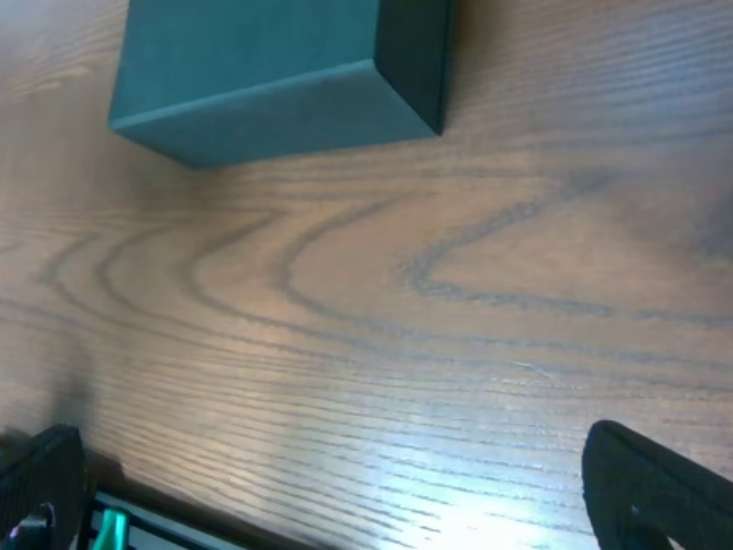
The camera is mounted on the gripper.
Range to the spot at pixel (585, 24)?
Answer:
26 cm.
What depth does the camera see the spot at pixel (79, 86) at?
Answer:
52 cm.
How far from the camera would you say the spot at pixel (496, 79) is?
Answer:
28 cm.
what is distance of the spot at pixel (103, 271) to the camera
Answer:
44 cm.
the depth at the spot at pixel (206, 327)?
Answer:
36 cm.
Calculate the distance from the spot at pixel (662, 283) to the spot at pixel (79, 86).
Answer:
56 cm.
